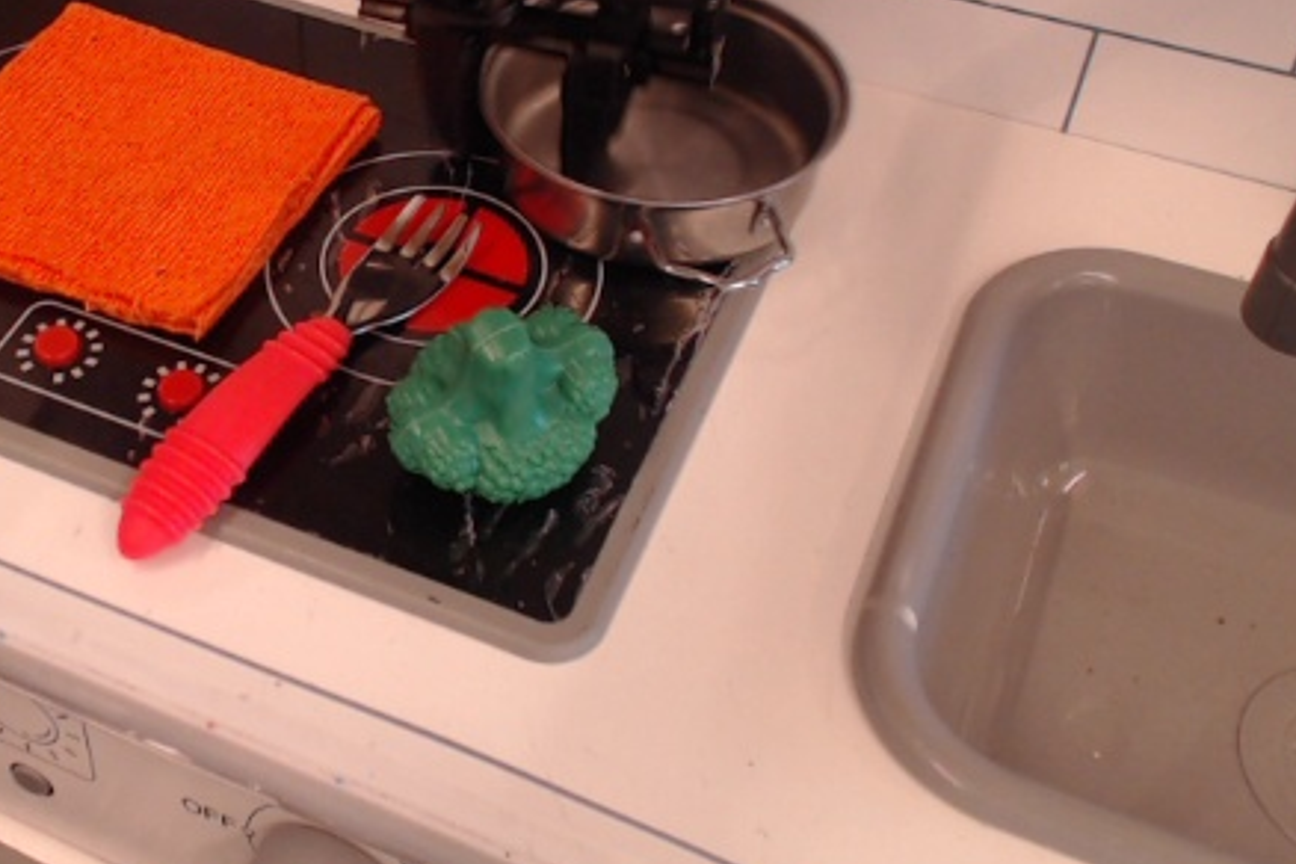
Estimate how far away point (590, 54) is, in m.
0.47
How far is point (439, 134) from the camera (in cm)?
51.6
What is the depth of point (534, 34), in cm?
48.8
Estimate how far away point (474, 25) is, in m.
0.49
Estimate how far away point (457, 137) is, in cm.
51.4
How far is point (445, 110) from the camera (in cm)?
50.8
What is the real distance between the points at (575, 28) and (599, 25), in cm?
0.9
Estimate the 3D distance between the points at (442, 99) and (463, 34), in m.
0.02
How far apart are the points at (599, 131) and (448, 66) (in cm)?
4.5
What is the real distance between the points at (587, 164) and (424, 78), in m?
0.05
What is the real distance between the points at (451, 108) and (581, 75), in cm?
4.4
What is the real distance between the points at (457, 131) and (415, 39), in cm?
3.3
